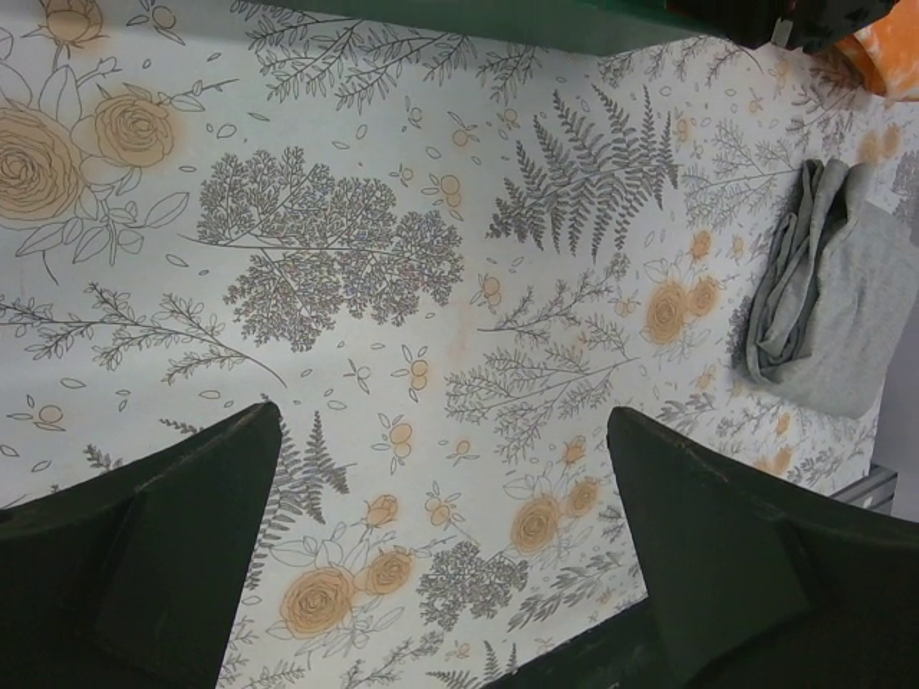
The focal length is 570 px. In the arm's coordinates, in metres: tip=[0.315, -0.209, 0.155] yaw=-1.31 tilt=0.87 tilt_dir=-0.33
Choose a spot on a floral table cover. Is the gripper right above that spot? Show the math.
Floral table cover: at (448, 244)
Where the gripper would land: (286, 342)
Error right in the image ≈ 0.086 m
Error up in the image ≈ 0.044 m
Image right, in the arm's axes = (cos(yaw), sin(yaw)) = (cos(-1.31), sin(-1.31)) = (0.258, -0.966)
Image up, in the arm's axes = (-sin(yaw), cos(yaw)) = (0.966, 0.258)
Move = error right · image right + error up · image up = 0.086 · (0.258, -0.966) + 0.044 · (0.966, 0.258) = (0.065, -0.072) m
New position = tip + move = (0.315, -0.209) + (0.065, -0.072) = (0.380, -0.281) m
Length of the move = √(0.065² + (-0.072)²) = 0.097 m
Lined up (within 0.02 m)? 0.097 ≥ 0.02, so no
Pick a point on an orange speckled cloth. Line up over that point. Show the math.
Orange speckled cloth: at (882, 50)
Where the gripper would land: (286, 342)
Error right in the image ≈ 0.387 m
Error up in the image ≈ 0.174 m
Image right, in the arm's axes = (cos(yaw), sin(yaw)) = (cos(-1.31), sin(-1.31)) = (0.258, -0.966)
Image up, in the arm's axes = (-sin(yaw), cos(yaw)) = (0.966, 0.258)
Move = error right · image right + error up · image up = 0.387 · (0.258, -0.966) + 0.174 · (0.966, 0.258) = (0.268, -0.329) m
New position = tip + move = (0.315, -0.209) + (0.268, -0.329) = (0.583, -0.538) m
Length of the move = √(0.268² + (-0.329)²) = 0.424 m
Already lined up (within 0.02 m)? 0.424 ≥ 0.02, so no
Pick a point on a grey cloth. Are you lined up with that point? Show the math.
Grey cloth: at (834, 300)
Where the gripper would land: (286, 342)
Error right in the image ≈ 0.428 m
Error up in the image ≈ 0.003 m
Image right, in the arm's axes = (cos(yaw), sin(yaw)) = (cos(-1.31), sin(-1.31)) = (0.258, -0.966)
Image up, in the arm's axes = (-sin(yaw), cos(yaw)) = (0.966, 0.258)
Move = error right · image right + error up · image up = 0.428 · (0.258, -0.966) + 0.003 · (0.966, 0.258) = (0.113, -0.413) m
New position = tip + move = (0.315, -0.209) + (0.113, -0.413) = (0.428, -0.622) m
Length of the move = √(0.113² + (-0.413)²) = 0.428 m
Lined up (within 0.02 m)? 0.428 ≥ 0.02, so no
